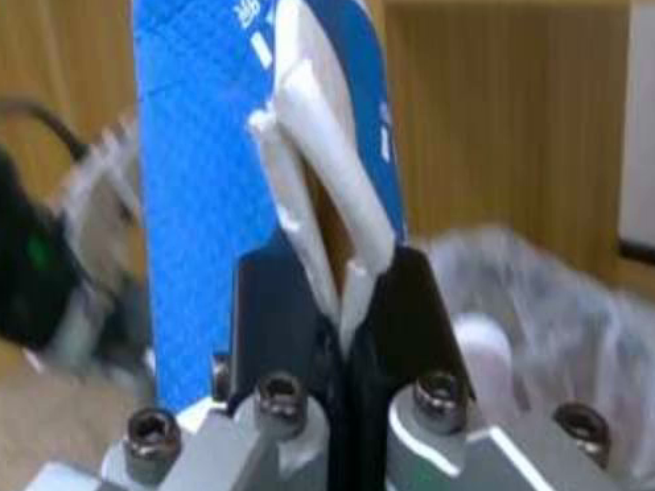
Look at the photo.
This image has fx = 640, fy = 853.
3D dist the blue-white carton at (x=222, y=120) to pixel (x=396, y=3) (m) = 0.289
pixel (x=223, y=94) range from camera (m) = 0.133
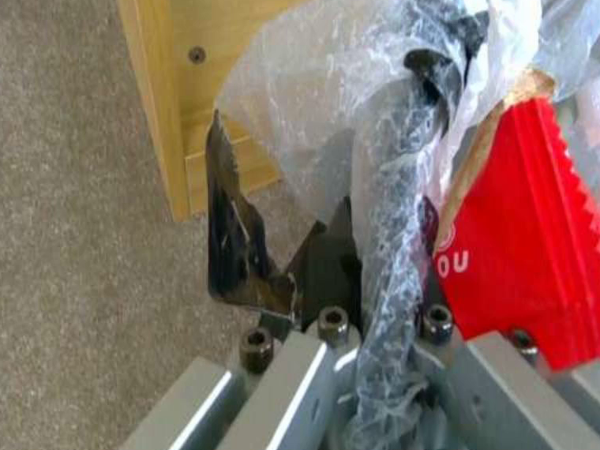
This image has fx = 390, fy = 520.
3D dist pixel (x=162, y=258) to pixel (x=515, y=35) (m) = 0.321
pixel (x=515, y=35) range from camera (m) = 0.122
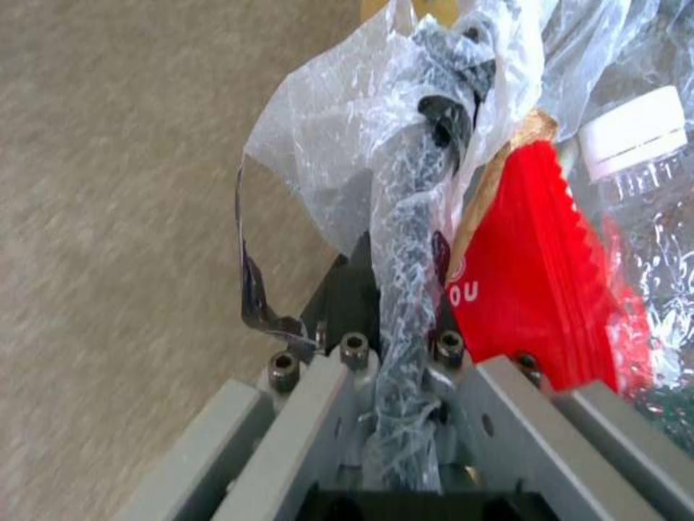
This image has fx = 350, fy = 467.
3D dist pixel (x=460, y=53) to the carpet at (x=108, y=217) (m) = 0.324
the carpet at (x=108, y=217) range from camera (m) = 0.318
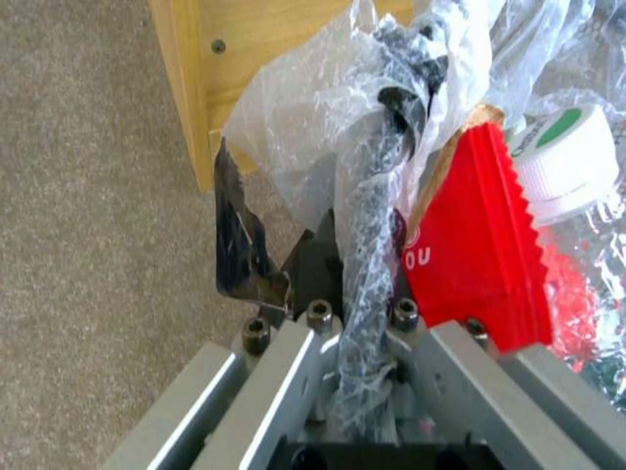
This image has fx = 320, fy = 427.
3D dist pixel (x=114, y=104) to pixel (x=41, y=418) (m) = 0.250
pixel (x=192, y=31) range from camera (m) = 0.210
